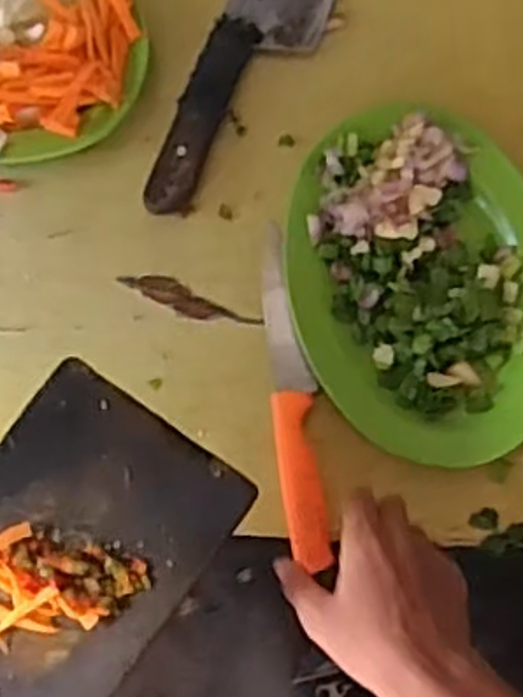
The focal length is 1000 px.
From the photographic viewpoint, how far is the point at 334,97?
29.17 inches

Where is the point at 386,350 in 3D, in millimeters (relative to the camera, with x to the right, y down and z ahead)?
(85, 2, 681)

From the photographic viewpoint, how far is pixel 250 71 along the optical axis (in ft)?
2.45

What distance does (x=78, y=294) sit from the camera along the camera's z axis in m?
0.73

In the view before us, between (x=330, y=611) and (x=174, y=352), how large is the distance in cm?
23.1

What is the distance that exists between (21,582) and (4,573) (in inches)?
0.45

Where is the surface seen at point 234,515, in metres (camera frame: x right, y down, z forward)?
(-0.015, 0.095, 0.565)

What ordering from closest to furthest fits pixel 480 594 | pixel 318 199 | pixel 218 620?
pixel 318 199
pixel 480 594
pixel 218 620

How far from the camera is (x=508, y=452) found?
26.04 inches

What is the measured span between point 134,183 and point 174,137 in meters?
0.04

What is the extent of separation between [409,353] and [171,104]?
25.1cm

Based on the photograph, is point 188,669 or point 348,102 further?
point 188,669

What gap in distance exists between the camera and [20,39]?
73.3 centimetres

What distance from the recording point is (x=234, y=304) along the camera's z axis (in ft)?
2.32

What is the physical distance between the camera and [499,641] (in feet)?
3.34

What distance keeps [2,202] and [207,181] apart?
15.2 cm

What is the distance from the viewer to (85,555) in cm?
55.6

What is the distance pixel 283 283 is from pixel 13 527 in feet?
0.83

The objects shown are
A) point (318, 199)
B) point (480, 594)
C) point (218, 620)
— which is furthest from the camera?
point (218, 620)

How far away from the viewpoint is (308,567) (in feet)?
2.11

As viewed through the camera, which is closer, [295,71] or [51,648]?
[51,648]

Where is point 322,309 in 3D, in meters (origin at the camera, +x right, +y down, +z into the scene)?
(0.041, -0.025, 0.691)

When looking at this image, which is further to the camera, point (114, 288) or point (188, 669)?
point (188, 669)
